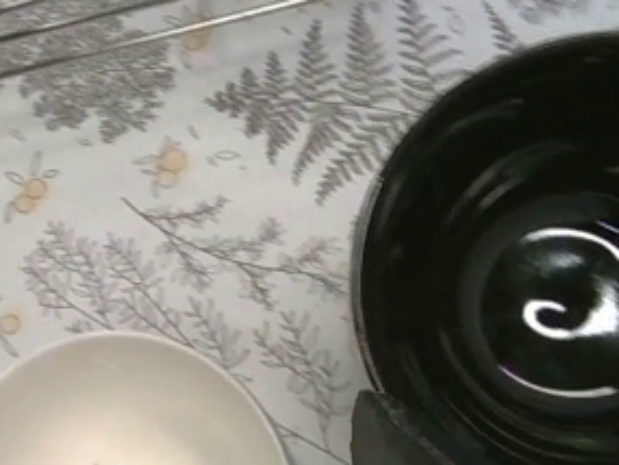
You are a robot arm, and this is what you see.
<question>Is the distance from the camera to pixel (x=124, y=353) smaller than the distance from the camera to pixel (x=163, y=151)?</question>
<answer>Yep.</answer>
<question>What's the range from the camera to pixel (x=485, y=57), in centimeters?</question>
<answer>About 33.4cm.</answer>
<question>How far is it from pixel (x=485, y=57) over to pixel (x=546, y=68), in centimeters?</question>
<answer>About 12.9cm.</answer>
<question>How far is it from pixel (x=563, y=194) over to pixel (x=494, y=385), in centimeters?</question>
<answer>About 5.2cm.</answer>
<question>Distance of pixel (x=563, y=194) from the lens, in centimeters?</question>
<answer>About 23.3cm.</answer>
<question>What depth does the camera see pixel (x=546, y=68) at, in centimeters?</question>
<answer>About 20.8cm.</answer>
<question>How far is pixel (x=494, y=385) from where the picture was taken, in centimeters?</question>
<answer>About 23.1cm.</answer>
